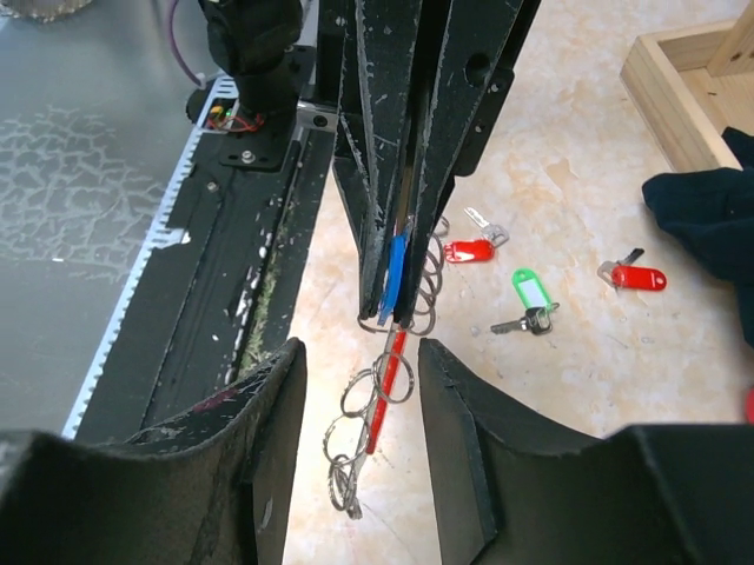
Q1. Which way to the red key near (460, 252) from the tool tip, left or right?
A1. right

